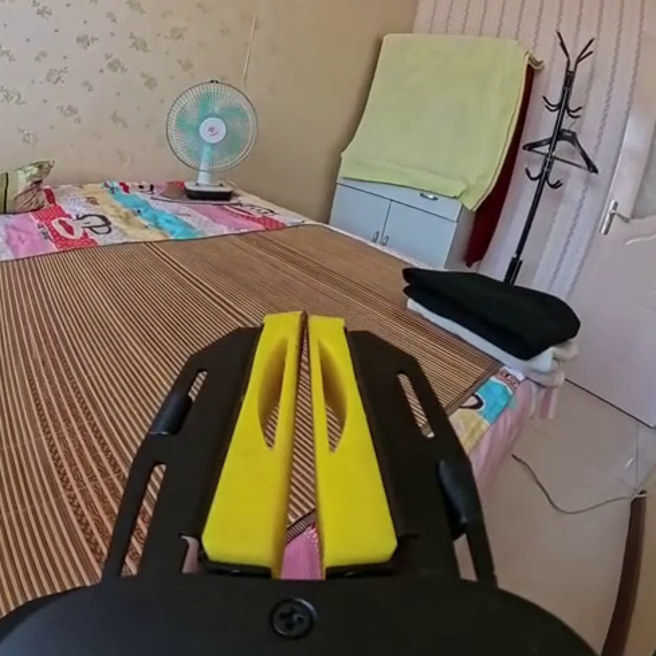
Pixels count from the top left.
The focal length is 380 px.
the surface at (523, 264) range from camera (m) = 2.68
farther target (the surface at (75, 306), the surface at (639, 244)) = surface at (639, 244)
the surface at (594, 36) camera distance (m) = 1.91
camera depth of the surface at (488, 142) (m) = 2.23
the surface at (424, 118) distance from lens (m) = 2.49
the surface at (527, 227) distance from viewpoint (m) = 2.39
